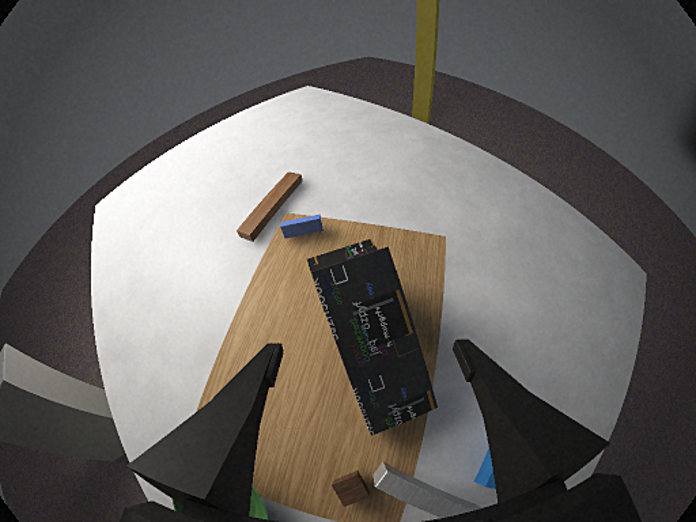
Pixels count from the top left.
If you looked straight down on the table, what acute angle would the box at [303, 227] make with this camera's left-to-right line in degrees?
approx. 11°
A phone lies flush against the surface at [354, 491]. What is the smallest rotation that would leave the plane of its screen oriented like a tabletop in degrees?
approx. 0°
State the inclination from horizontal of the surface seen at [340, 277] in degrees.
approx. 31°
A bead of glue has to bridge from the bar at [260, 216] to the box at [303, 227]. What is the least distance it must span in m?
approx. 0.038 metres
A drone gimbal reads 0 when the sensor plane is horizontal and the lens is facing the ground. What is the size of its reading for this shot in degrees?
approx. 35°
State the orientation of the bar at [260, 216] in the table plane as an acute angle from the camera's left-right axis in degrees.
approx. 66°
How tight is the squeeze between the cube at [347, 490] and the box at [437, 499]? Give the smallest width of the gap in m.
approx. 0.010 metres
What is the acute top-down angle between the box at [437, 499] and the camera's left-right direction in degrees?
approx. 35°
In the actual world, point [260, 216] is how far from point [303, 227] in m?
approx. 0.074 metres
